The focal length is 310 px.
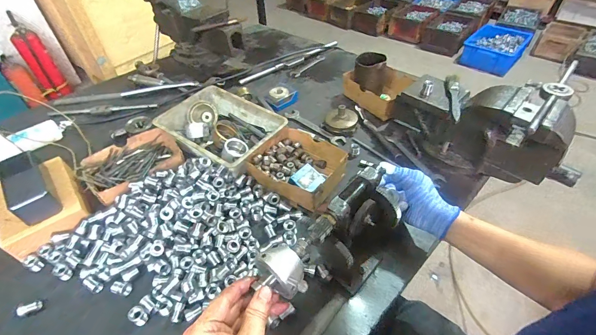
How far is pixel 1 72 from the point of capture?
68.32 inches

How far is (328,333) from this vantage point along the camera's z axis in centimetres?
41.7

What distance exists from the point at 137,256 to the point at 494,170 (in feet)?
2.170

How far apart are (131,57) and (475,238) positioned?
2144mm

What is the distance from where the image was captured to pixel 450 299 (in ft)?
3.369

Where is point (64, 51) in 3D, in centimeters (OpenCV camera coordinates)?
(-147.9, -73.2, 196.3)

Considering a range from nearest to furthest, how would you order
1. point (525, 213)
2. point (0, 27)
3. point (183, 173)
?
1. point (183, 173)
2. point (525, 213)
3. point (0, 27)

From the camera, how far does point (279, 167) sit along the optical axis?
619 millimetres

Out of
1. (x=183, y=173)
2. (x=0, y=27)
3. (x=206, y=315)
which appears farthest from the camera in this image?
(x=0, y=27)

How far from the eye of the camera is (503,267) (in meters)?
0.425

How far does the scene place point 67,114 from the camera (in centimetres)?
78.2

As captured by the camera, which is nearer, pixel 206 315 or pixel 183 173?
pixel 206 315

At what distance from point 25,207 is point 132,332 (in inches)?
9.93

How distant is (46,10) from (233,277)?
2117 millimetres

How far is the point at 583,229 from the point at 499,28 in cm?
168.1

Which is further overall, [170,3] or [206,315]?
[170,3]

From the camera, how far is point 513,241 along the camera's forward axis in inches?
16.68

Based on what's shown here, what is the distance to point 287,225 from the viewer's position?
1.730 feet

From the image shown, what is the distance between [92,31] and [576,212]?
8.414 ft

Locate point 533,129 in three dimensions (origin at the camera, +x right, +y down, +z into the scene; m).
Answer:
(0.364, -0.058, 0.482)

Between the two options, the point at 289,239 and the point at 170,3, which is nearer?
the point at 289,239

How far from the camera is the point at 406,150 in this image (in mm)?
668

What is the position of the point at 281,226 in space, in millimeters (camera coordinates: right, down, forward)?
(-29, 101, 531)
